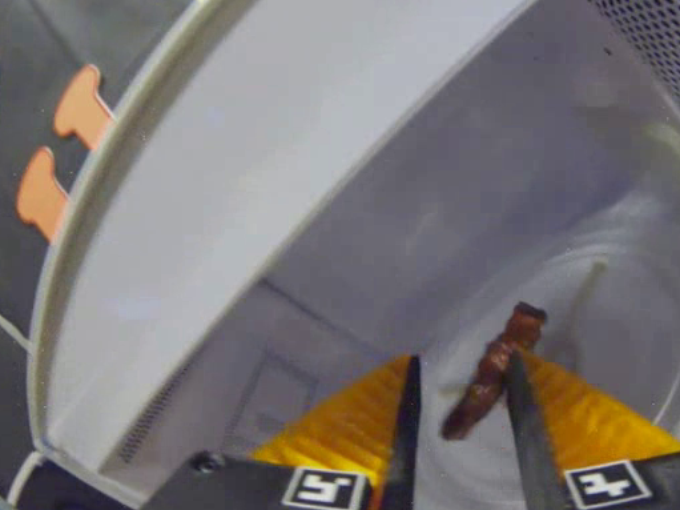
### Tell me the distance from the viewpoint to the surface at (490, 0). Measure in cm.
~4.6 cm.

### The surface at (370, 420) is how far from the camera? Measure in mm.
~111 mm.

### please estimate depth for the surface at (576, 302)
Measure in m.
~0.236 m.

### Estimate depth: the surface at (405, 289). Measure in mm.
~319 mm.

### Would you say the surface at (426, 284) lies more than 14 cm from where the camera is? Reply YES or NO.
YES.

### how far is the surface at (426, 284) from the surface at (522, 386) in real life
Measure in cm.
~19.7 cm.

